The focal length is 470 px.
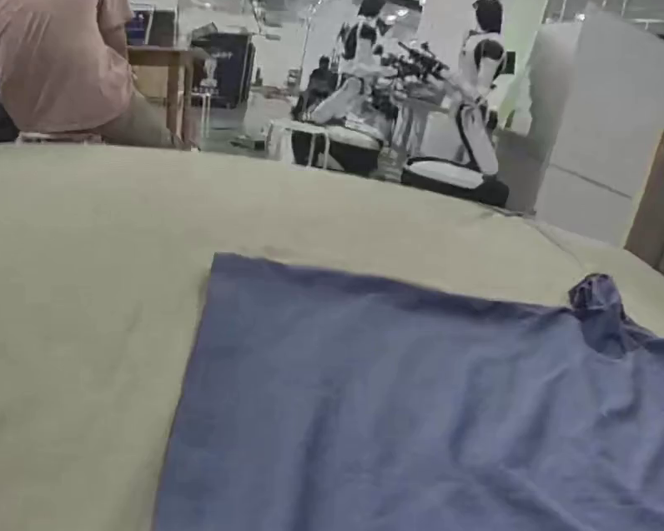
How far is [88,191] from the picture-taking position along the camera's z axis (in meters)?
0.644

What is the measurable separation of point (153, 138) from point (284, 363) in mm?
1455

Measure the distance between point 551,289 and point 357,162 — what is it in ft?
10.852

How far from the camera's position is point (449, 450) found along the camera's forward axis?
0.902 ft

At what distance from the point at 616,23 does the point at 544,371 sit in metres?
3.376

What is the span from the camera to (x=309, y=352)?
34.4 centimetres

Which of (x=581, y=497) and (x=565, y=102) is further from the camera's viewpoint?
(x=565, y=102)

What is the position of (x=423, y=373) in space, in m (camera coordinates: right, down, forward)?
(0.071, 0.080, 0.354)

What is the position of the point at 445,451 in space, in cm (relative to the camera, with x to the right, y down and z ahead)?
(7.3, 11.2, 27.4)

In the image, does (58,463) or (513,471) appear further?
(513,471)

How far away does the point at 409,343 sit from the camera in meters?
0.392

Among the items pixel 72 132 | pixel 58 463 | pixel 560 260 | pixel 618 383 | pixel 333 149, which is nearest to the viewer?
pixel 58 463

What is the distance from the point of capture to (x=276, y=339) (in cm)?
35.2

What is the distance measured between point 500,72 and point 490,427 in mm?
3101

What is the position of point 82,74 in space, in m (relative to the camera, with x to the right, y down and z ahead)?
(-0.697, -0.599, 1.220)

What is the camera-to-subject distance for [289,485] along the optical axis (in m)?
0.220

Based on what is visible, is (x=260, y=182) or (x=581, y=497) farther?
(x=260, y=182)

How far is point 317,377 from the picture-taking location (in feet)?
1.042

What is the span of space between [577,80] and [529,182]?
84.1cm

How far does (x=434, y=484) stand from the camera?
0.801 ft

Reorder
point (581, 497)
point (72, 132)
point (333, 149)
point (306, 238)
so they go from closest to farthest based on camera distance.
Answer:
point (581, 497) < point (306, 238) < point (72, 132) < point (333, 149)

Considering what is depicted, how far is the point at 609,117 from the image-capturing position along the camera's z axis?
9.599 ft

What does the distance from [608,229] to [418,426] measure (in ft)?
11.683
